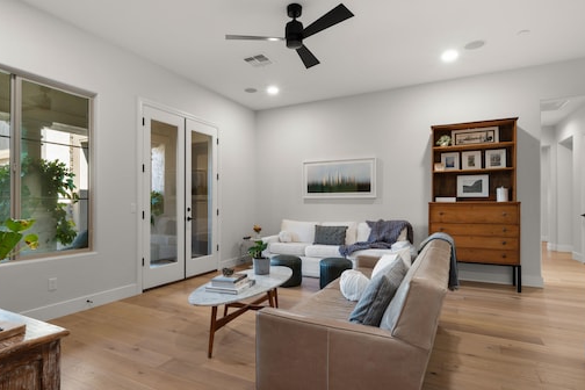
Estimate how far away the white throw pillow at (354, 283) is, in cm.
262.5
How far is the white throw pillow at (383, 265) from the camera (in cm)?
267.2
